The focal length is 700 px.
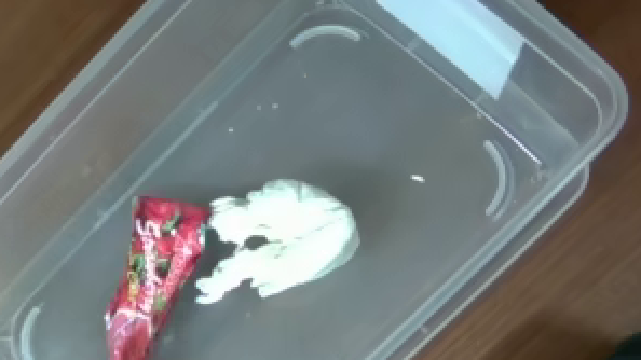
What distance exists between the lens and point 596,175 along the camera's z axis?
379 millimetres

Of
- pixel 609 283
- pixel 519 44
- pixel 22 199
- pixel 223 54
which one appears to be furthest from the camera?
pixel 223 54

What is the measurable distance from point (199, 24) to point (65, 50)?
13.6cm

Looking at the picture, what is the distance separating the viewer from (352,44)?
40.9 cm

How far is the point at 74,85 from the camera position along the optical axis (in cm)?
32.1

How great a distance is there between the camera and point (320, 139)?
0.40 m

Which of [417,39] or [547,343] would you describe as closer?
[547,343]

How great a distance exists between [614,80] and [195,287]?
8.85 inches

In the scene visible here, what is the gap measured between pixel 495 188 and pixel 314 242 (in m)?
0.10

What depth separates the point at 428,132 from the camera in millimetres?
391

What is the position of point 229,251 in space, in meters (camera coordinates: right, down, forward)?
(-0.050, 0.039, 0.380)

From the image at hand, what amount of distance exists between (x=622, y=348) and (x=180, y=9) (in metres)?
0.26

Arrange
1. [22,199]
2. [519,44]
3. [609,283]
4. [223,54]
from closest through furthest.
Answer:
1. [519,44]
2. [22,199]
3. [609,283]
4. [223,54]

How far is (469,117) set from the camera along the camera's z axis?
0.39 m

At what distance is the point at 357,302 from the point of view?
0.37 metres

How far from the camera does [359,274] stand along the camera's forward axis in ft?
1.24

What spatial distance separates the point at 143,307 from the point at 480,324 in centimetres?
17.6

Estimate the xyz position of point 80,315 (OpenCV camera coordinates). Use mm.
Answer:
(-141, 80, 393)

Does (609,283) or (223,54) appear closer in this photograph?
(609,283)

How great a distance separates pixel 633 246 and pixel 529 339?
0.07 metres

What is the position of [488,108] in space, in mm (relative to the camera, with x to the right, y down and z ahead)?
(83, -35, 386)

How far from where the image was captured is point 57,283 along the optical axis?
1.311 feet

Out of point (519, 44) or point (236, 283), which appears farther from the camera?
point (236, 283)
